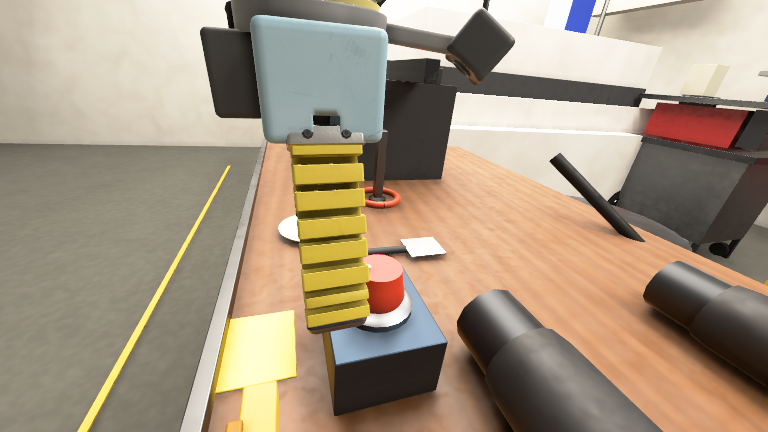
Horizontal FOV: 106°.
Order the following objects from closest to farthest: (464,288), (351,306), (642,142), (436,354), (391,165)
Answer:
(351,306)
(436,354)
(464,288)
(391,165)
(642,142)

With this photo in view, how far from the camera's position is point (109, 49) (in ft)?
12.095

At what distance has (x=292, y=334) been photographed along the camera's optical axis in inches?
15.50

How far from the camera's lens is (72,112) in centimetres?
384.3

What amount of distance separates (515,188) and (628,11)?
16.689 ft

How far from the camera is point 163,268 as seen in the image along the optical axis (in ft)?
5.909

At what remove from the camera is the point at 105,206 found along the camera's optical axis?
8.072 feet

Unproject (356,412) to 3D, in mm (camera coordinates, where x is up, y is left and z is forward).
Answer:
(-211, 29, 312)

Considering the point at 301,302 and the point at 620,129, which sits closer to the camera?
the point at 301,302

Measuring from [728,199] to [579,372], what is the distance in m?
3.002

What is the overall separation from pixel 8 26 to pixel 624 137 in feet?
21.731

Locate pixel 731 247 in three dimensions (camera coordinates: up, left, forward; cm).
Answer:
(-27.1, -298.7, 250.5)

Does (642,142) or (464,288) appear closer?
(464,288)

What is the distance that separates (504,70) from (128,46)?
457.0 cm

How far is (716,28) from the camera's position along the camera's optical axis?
3600 mm

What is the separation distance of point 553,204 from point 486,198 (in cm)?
21.9

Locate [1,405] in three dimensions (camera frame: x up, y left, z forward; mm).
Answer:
(-681, 1375, 1048)

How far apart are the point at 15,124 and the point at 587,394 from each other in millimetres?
6146

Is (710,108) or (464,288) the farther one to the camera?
(710,108)

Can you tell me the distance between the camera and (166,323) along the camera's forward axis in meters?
1.431

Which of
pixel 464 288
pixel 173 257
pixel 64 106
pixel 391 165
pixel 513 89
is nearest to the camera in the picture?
pixel 464 288

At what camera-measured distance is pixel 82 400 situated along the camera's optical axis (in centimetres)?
108.5

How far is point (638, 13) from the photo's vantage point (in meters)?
4.374
